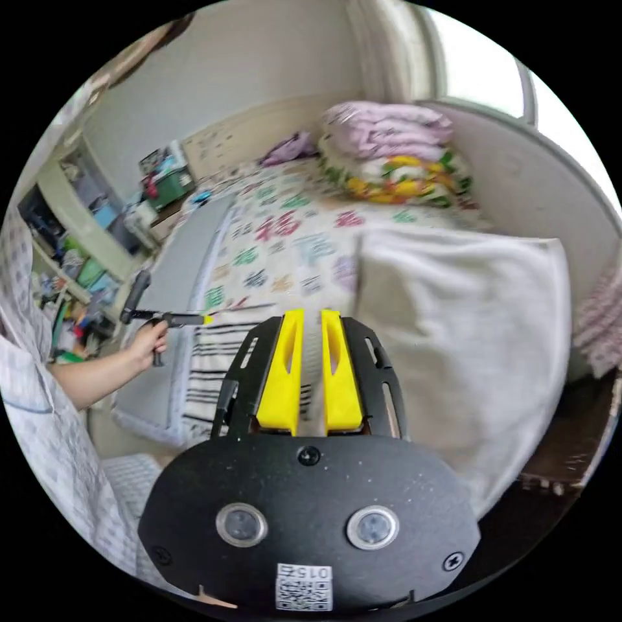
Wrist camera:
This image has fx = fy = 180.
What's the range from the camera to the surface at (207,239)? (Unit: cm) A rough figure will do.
98 centimetres

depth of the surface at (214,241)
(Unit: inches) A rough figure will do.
37 inches

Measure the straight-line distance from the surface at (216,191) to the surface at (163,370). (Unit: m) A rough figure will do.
1.56 metres

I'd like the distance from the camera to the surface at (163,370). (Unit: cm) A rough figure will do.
62 centimetres

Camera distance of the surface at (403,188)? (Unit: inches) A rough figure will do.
24 inches

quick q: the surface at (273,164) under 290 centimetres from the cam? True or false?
true

